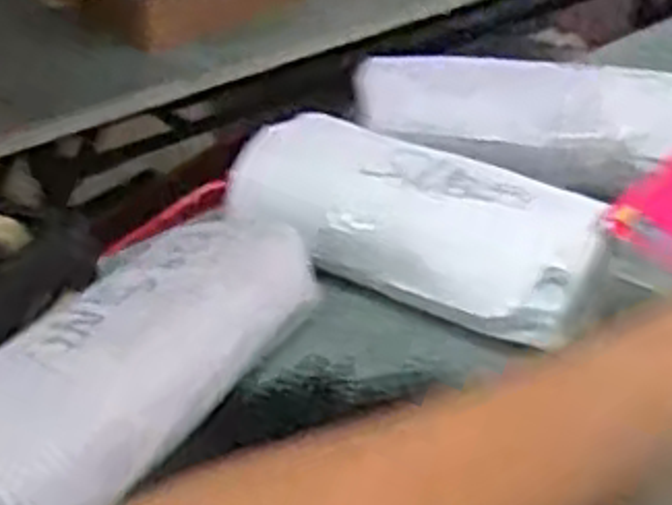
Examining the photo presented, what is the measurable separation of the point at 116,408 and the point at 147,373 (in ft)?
0.09

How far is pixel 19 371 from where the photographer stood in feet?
2.22

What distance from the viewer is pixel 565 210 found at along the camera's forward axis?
75.5cm

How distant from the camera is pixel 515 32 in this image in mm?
2021

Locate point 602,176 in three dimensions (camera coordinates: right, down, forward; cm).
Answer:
(20.7, -5.9, 92.4)

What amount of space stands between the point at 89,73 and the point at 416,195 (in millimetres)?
874

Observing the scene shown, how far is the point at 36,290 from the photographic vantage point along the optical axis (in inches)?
30.10

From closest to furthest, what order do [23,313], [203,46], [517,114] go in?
[23,313]
[517,114]
[203,46]

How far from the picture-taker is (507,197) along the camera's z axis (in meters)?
0.78

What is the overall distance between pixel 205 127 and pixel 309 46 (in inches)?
7.46

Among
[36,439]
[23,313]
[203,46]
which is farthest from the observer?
[203,46]

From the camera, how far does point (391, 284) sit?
0.82 meters

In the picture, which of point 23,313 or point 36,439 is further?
point 23,313

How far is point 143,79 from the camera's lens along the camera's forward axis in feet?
5.26

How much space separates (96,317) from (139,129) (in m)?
0.97

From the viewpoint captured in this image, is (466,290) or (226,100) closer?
(466,290)

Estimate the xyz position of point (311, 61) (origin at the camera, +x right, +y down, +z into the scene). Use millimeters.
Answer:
(-36, -281, 1749)

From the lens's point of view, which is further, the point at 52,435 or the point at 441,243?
the point at 441,243

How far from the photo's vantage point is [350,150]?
84.0 cm

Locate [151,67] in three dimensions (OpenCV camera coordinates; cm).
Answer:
(-24.7, -24.9, 160.1)

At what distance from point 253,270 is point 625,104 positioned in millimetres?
346

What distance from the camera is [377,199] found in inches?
32.64

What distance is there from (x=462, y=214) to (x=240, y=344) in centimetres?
17.4
